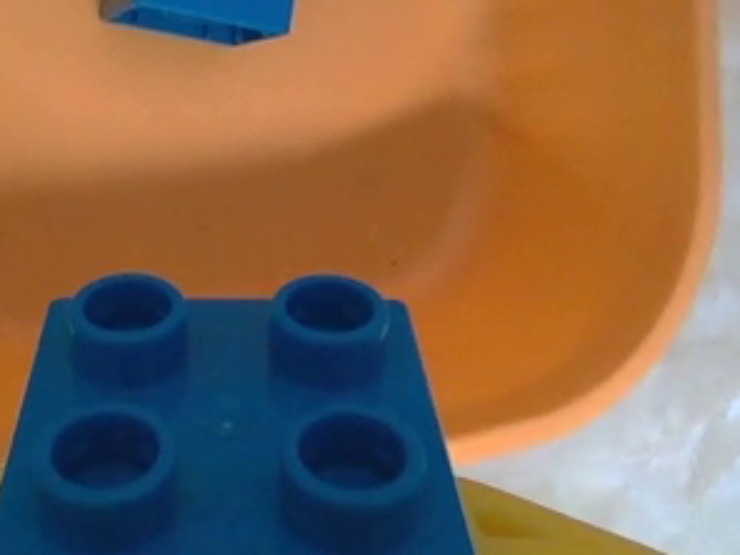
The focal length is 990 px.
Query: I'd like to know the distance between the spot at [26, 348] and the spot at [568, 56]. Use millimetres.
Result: ~132 mm
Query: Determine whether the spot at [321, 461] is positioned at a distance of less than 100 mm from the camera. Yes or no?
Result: Yes
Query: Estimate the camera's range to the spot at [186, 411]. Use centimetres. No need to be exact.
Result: ~7 cm
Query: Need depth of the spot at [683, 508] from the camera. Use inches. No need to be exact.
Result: ~12 in
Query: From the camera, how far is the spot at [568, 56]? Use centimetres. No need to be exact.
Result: ~22 cm
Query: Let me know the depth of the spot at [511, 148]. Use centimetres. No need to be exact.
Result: ~24 cm
